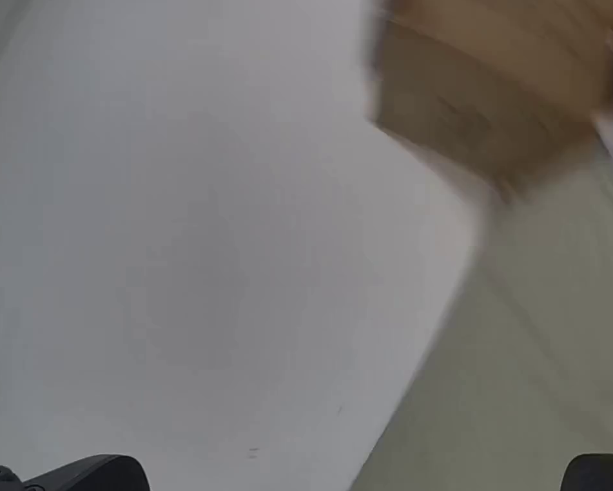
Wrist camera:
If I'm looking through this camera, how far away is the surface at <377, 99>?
Depth: 1.02 m.
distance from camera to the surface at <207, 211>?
That's 1.29 m.
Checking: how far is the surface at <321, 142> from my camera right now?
Approximately 1.24 m.
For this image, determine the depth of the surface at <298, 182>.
That's 1.25 m.
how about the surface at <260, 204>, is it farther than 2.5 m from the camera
No.
